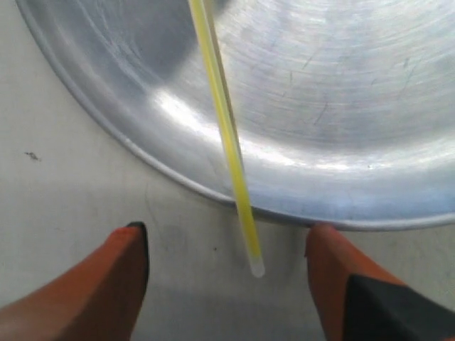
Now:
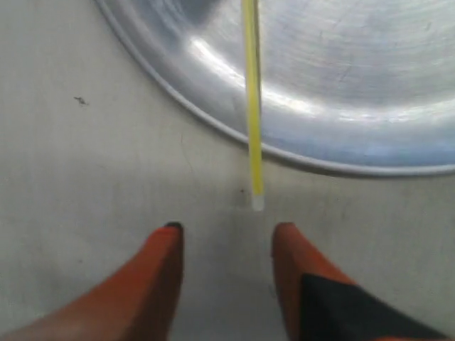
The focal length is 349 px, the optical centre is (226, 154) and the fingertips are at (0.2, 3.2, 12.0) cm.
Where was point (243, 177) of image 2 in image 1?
[216, 234]
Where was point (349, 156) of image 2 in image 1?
[328, 209]
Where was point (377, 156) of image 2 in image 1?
[358, 209]
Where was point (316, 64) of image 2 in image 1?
[287, 106]
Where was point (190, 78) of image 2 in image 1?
[155, 132]
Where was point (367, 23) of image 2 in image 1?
[341, 61]
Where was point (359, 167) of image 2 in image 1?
[339, 221]
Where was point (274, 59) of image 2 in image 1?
[242, 102]
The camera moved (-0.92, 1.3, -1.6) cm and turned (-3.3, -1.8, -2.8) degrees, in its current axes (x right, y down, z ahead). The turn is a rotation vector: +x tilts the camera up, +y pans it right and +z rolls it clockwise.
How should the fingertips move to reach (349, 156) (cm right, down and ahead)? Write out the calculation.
Same point in image 1: (328, 209)
Lens distortion: small
Without the rotation = (328, 209) rotated by (3.3, 1.8, 2.8) degrees = (337, 194)
Parallax in y = 194 - 156 = 38 px
Pixels from centre = 194 - 154 = 40 px
Depth = (focal length * move down - pixels from centre * move ahead) / parallax = (349 * 1.3 - 40 * (-1.6)) / 38 = (453.7 - (-64)) / 38 = 517.7 / 38 = 13.6 cm
Right of the camera = (x - centre x) * depth / focal length = (349 - 226) * 13.6 / 349 = 4.8 cm
Down from the camera = (y - centre y) * depth / focal length = (156 - 154) * 13.6 / 349 = 0.1 cm
From the fingertips = (right, down, depth) - fingertips = (4.8, 0.1, 13.6) - (0.2, 3.2, 12.0) = (4.6, -3.1, 1.6) cm
Between the fingers? no
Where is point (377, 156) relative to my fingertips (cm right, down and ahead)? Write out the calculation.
Same point in image 1: (358, 209)
Lens distortion: small
Without the rotation = (358, 209) rotated by (3.3, 1.8, 2.8) degrees = (367, 196)
Parallax in y = 196 - 156 = 40 px
Pixels from centre = 196 - 154 = 42 px
Depth = (focal length * move down - pixels from centre * move ahead) / parallax = (349 * 1.3 - 42 * (-1.6)) / 40 = (453.7 - (-67.2)) / 40 = 520.9 / 40 = 13.0 cm
Right of the camera = (x - centre x) * depth / focal length = (377 - 226) * 13.0 / 349 = 5.6 cm
Down from the camera = (y - centre y) * depth / focal length = (156 - 154) * 13.0 / 349 = 0.1 cm
From the fingertips = (right, down, depth) - fingertips = (5.6, 0.1, 13.0) - (0.2, 3.2, 12.0) = (5.4, -3.1, 1.0) cm
Between the fingers? no
